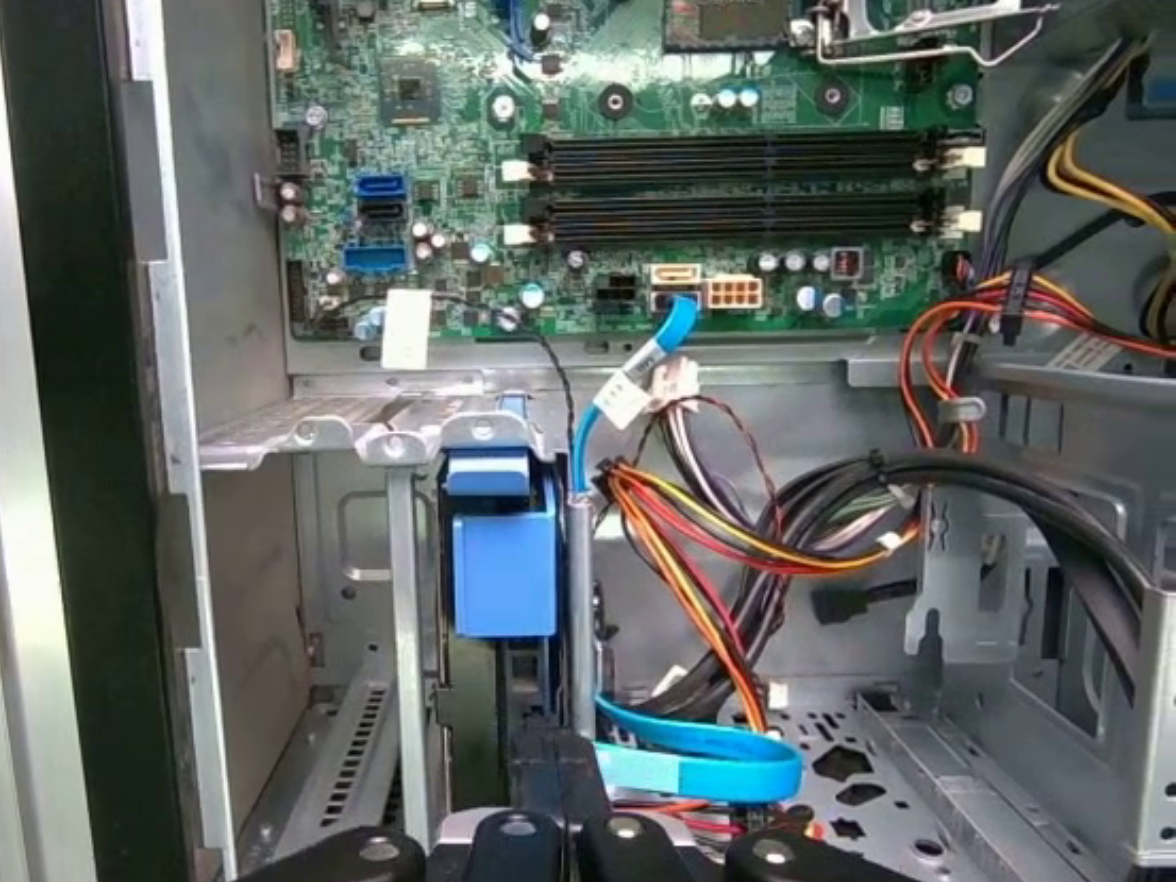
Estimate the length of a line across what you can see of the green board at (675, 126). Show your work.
Physical size ~ 23.4 cm
Edges: (303, 132), (975, 122)
Size in the image = sqrt((975 - 303)**2 + (132 - 122)**2) = 672 px
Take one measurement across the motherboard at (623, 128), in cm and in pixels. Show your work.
Physical size ~ 24.3 cm
Edges: (275, 134), (977, 122)
Size in the image = sqrt((977 - 275)**2 + (134 - 122)**2) = 702 px
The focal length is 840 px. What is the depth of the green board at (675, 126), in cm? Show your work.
Depth = focal length * physical size / size in the image = 840 * 23.4 / 672 = 29.2 cm
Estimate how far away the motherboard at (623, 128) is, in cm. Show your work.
Depth = focal length * physical size / size in the image = 840 * 24.3 / 702 = 29.1 cm
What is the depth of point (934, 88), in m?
0.29
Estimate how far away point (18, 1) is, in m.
0.14
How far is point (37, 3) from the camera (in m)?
0.14
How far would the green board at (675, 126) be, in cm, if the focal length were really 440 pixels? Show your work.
Depth = focal length * physical size / size in the image = 440 * 23.4 / 672 = 15.3 cm
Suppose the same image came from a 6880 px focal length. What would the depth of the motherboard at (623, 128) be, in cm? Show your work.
Depth = focal length * physical size / size in the image = 6880 * 24.3 / 702 = 238.2 cm
